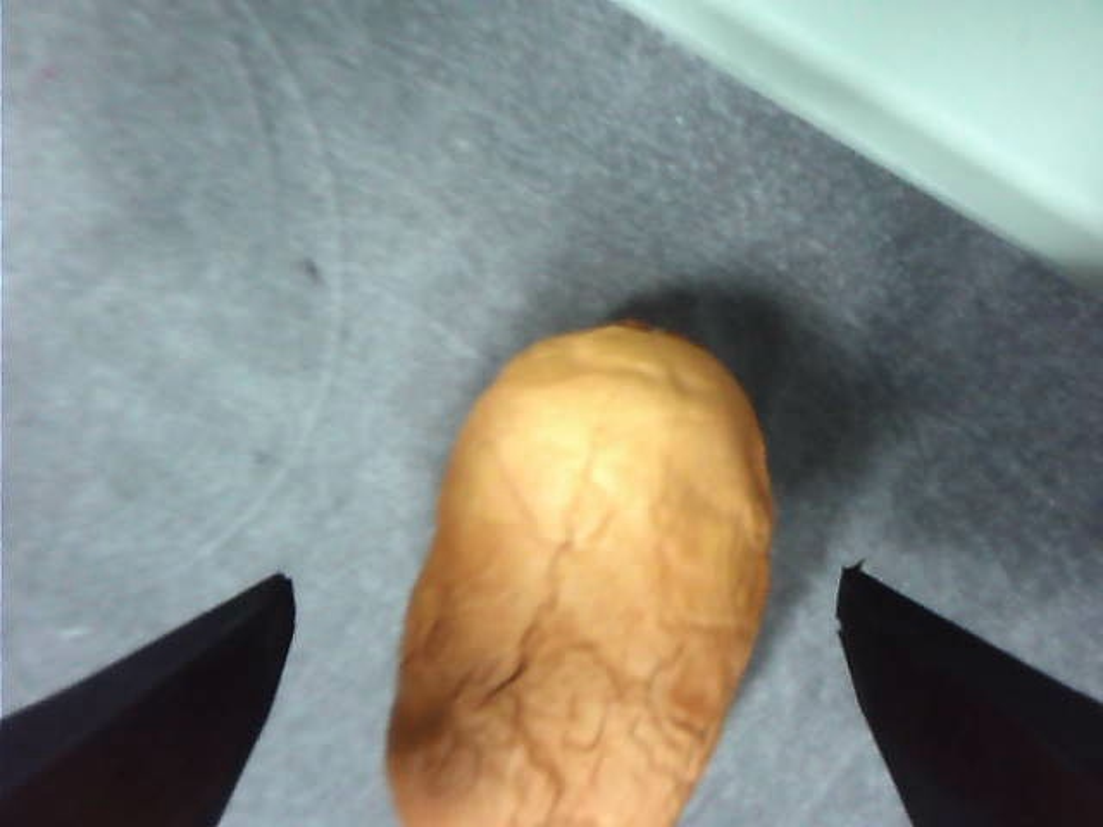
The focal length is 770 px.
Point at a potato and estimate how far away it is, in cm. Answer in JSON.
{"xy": [588, 602], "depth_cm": 10.5}
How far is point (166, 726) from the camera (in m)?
0.090
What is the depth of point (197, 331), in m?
0.159
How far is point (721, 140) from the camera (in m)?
0.137
